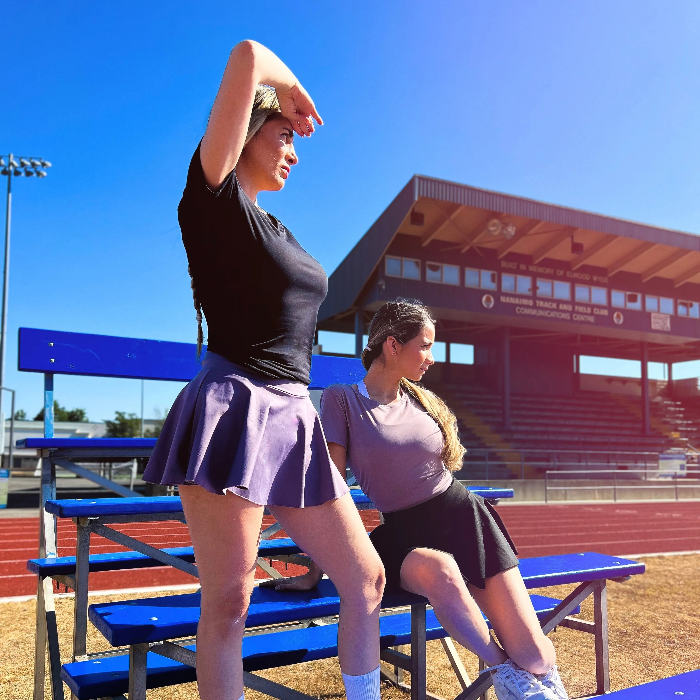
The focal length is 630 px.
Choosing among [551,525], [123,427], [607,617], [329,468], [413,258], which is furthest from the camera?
[123,427]

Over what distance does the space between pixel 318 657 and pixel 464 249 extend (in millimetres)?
18551

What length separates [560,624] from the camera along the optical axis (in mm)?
2672

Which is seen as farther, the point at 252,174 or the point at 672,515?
the point at 672,515

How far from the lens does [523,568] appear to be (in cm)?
255

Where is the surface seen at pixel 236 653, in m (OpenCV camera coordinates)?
(-0.26, 0.70, 1.43)

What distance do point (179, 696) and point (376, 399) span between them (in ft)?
5.57

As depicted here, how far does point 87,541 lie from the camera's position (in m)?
2.17

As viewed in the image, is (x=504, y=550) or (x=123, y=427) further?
(x=123, y=427)

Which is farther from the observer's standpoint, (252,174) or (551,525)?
(551,525)

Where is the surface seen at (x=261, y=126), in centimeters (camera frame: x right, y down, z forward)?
(-23, -59, 166)

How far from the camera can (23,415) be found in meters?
67.2

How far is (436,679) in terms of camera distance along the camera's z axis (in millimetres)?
3072

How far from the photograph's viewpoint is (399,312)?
2375 mm

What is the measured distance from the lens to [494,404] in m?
21.6

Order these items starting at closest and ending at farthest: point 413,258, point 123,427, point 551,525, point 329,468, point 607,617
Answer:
point 329,468 < point 607,617 < point 551,525 < point 413,258 < point 123,427

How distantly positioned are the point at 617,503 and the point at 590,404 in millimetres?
10491

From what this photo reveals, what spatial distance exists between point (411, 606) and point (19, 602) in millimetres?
3513

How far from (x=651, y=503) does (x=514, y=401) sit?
865cm

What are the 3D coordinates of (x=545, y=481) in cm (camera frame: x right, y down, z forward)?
(417, 281, 1333)

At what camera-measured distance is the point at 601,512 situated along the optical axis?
1193 centimetres

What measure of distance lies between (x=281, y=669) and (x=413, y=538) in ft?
5.20

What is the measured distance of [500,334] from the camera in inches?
890
